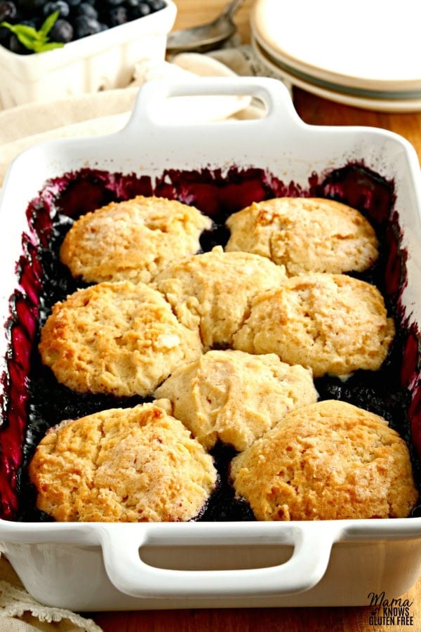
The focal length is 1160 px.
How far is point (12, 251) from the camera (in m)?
0.64
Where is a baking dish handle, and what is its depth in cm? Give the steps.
Location: (224, 578)
Endpoints: (106, 566), (329, 557)
Apparent size = sqrt((329 - 106)**2 + (566 - 557)**2) = 223 px
Physical size ~ 8.9 cm
Depth = focal length * physical size / apparent size = 1160 * 8.9 / 223 = 46.3 cm
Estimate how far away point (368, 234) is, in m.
0.68
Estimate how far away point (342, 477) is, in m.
0.53
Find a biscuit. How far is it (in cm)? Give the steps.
Location: (121, 469)
Endpoints: (29, 468), (215, 470)
Apparent size = sqrt((215 - 29)**2 + (470 - 468)**2) = 186 px
Physical size ~ 8.8 cm
Depth = focal length * physical size / apparent size = 1160 * 8.8 / 186 = 54.9 cm
